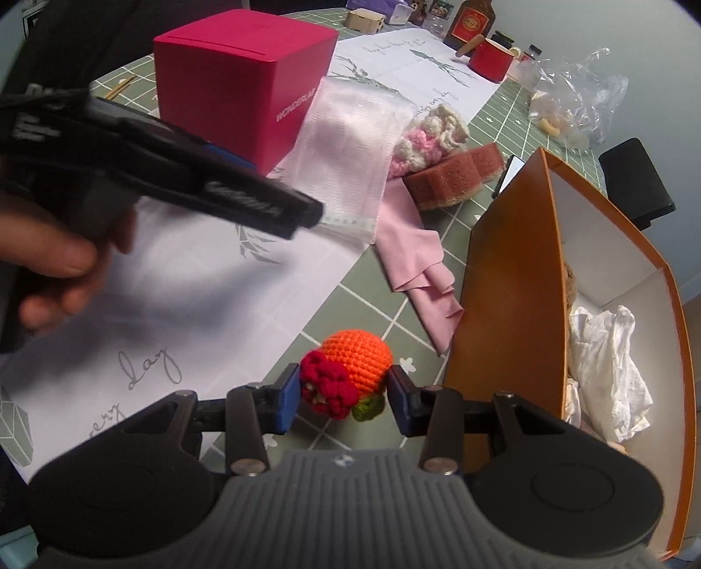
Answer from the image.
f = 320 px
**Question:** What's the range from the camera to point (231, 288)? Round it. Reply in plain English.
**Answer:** Roughly 22 cm.

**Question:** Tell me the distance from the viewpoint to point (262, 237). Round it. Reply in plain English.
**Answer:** Somewhere near 24 cm.

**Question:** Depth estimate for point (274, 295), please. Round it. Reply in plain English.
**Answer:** Roughly 22 cm.

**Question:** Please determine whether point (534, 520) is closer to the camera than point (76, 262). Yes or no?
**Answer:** yes

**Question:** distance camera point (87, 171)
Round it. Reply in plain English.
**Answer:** About 8 cm from the camera.

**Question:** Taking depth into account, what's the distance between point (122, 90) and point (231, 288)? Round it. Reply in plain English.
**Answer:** About 34 cm.

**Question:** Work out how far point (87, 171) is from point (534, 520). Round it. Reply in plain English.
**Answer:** Best guess: 14 cm.

